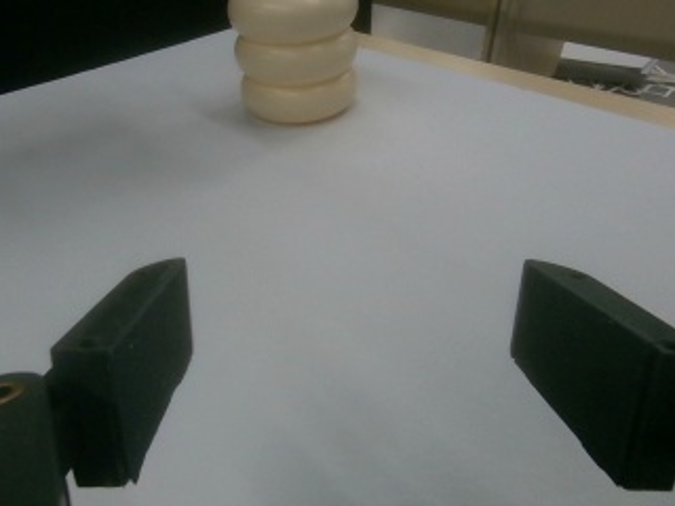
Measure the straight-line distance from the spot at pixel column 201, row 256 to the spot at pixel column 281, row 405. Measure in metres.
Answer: 0.111 m.
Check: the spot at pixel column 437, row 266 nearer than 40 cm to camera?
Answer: Yes.
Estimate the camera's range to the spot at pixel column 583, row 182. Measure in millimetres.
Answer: 312 mm.
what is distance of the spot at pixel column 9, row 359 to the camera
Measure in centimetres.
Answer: 21.0 cm.
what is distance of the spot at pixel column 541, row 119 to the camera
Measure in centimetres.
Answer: 38.4 cm.
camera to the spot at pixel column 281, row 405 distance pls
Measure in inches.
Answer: 7.5 in.
